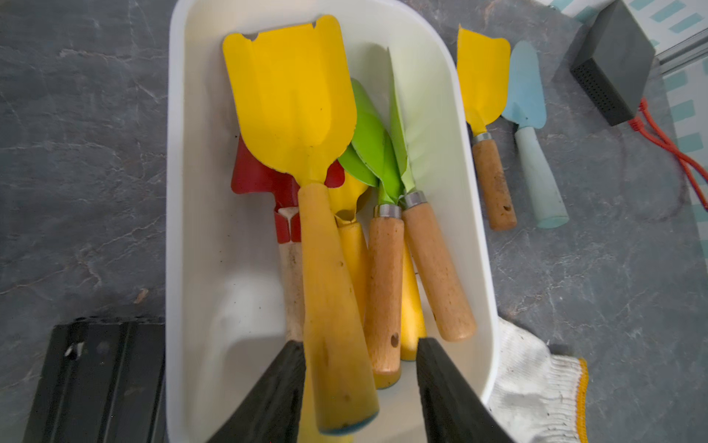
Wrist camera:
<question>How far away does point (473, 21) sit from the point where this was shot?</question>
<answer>28 cm</answer>
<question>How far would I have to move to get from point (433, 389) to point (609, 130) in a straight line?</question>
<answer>46 cm</answer>
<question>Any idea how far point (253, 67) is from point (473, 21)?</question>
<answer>27 cm</answer>
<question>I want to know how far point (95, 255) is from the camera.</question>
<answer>14 cm</answer>
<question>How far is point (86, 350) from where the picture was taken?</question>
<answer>12 cm</answer>
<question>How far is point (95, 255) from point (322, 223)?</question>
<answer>13 cm</answer>
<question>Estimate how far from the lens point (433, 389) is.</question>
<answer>8 cm</answer>
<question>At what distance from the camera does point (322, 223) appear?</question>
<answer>13 cm</answer>
